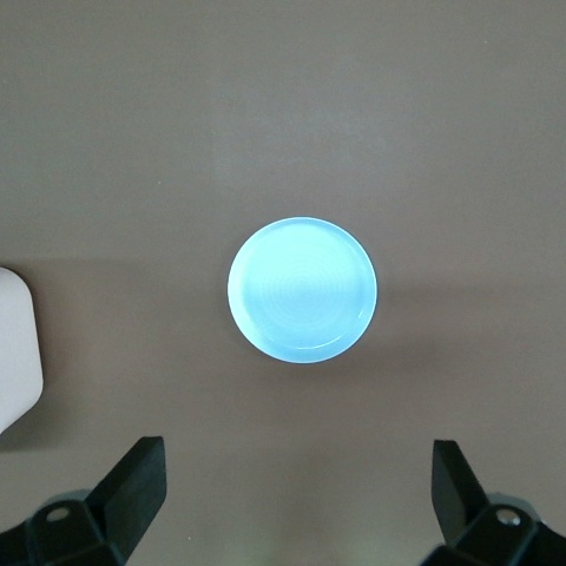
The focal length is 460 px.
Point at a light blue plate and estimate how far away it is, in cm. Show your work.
Location: (302, 285)
Opposite edges: (250, 237), (354, 342)
Span in pixels = √((354 − 250)² + (342 − 237)²) = 148 px
Real span ≈ 18.4 cm
Distance from the camera = focal length × real span / span in pixels = 460 × 18.4 / 148 = 57.2 cm
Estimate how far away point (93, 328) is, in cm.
59.2
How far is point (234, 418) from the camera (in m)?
0.614
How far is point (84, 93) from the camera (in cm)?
54.3
